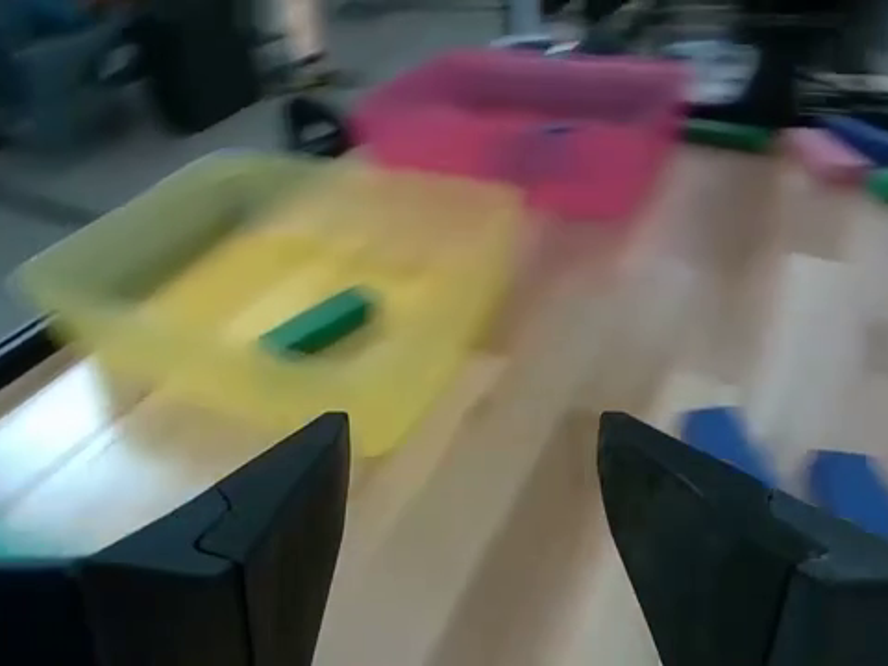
Input: After turning the image 90 degrees clockwise, is the blue block at pixel (715, 435) above or below the green block at pixel (330, 320)? Format: JSON
Output: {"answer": "below"}
Input: Which should a helper touch first if told to work through the objects from right to left in this photo, the blue block at pixel (715, 435) or the green block at pixel (330, 320)? Format: JSON
Output: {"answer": "the blue block"}
Input: Using clock directions with 12 straight ahead, is the yellow tray at pixel (304, 228) nearer 3 o'clock or 9 o'clock for someone behind the camera facing the same way? Format: JSON
Output: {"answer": "9 o'clock"}
